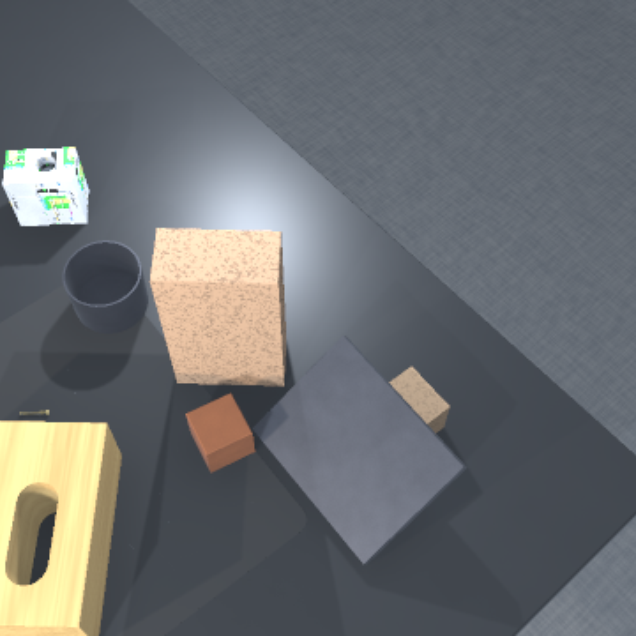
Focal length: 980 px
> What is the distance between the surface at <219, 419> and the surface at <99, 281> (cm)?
21.5 cm
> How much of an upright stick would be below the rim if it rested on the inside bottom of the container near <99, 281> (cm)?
5.0 cm
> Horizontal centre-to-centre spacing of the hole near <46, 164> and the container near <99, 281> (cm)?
13.1 cm
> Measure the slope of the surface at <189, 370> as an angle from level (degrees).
90°
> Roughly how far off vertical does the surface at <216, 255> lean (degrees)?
90°
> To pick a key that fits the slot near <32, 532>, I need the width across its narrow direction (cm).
3.3 cm
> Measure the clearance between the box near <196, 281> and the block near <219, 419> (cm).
2.8 cm
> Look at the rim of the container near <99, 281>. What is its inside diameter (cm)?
6.9 cm
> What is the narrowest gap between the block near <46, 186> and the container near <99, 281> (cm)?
6.4 cm
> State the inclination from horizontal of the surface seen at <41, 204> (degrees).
90°
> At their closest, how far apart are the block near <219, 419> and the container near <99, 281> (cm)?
12.6 cm
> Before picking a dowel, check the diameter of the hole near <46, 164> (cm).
2.0 cm
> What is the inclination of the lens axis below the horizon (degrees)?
60°
